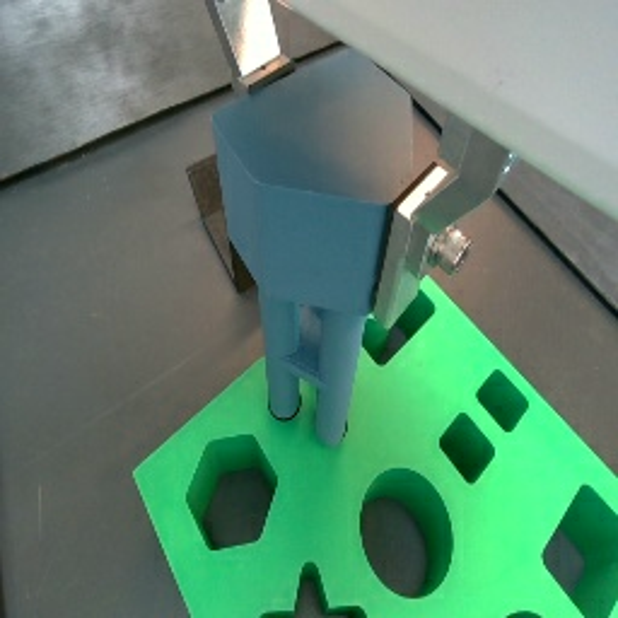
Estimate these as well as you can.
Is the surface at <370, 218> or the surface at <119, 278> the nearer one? the surface at <370, 218>
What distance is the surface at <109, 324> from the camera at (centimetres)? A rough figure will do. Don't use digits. thirty-three centimetres
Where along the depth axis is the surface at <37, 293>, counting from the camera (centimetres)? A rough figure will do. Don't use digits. thirty-four centimetres
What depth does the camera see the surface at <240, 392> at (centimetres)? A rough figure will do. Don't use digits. twenty-five centimetres
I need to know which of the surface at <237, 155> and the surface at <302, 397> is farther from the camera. the surface at <302, 397>
